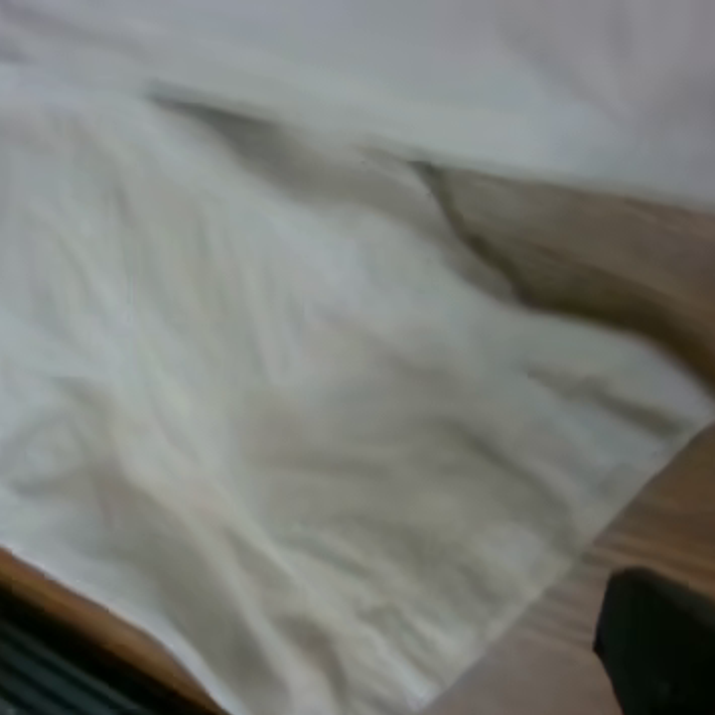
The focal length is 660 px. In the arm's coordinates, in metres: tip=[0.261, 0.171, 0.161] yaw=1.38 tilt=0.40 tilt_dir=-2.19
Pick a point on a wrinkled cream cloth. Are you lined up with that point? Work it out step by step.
Wrinkled cream cloth: at (111, 301)
Spot straight below the gripper: (461, 344)
Offset right in the picture ≈ -0.159 m
Offset up in the picture ≈ 0.006 m
Picture right, in the arm's axes = (cos(yaw), sin(yaw)) = (cos(1.38), sin(1.38)) = (0.190, 0.982)
Picture up, in the arm's axes = (-sin(yaw), cos(yaw)) = (-0.982, 0.190)
Move = offset right × picture right + offset up × picture up = -0.159 × (0.190, 0.982) + 0.006 × (-0.982, 0.190) = (-0.036, -0.155) m
New position = tip + move = (0.261, 0.171) + (-0.036, -0.155) = (0.225, 0.016) m
Length of the move = √((-0.036)² + (-0.155)²) = 0.159 m
Lined up (within 0.02 m)? 0.159 ≥ 0.02, so no
